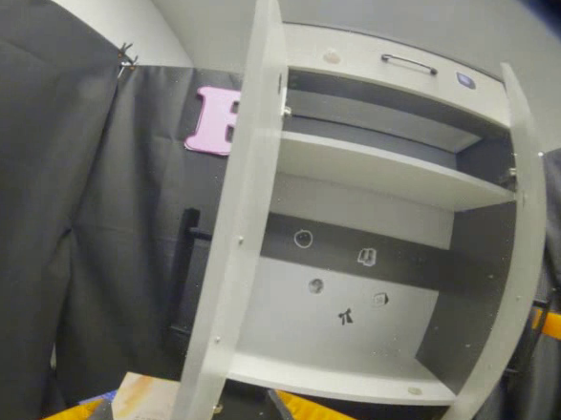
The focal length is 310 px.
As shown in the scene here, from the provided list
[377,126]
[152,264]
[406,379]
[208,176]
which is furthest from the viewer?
[208,176]

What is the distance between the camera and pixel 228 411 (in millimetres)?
561

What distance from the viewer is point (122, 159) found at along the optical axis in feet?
3.23

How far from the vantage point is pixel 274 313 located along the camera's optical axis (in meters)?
0.73

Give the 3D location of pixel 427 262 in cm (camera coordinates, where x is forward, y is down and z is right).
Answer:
(73.4, 13.4, 40.1)

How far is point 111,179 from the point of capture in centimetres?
95.4

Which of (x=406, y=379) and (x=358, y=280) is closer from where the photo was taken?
(x=406, y=379)

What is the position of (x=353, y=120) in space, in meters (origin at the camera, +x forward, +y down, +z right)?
(0.747, -0.258, 0.200)

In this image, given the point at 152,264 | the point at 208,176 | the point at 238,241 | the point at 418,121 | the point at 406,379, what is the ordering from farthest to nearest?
the point at 208,176 > the point at 152,264 > the point at 418,121 > the point at 406,379 > the point at 238,241

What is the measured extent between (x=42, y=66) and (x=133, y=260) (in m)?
0.84

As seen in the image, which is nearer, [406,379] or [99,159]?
[406,379]

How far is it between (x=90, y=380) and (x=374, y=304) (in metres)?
0.99

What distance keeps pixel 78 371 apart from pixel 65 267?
0.45 m

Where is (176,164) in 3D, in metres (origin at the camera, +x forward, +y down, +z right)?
(1.037, -0.191, -0.363)

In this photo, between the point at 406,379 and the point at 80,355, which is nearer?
the point at 406,379

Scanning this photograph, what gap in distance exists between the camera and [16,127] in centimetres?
62.0

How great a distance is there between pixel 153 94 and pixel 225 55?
190.9 cm

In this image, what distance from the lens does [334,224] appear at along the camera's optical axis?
0.75m

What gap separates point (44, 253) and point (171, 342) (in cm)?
55.6

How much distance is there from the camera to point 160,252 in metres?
0.94

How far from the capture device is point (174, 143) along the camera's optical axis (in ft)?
3.46

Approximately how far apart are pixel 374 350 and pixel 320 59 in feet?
2.52

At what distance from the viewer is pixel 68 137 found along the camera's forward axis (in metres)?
0.84
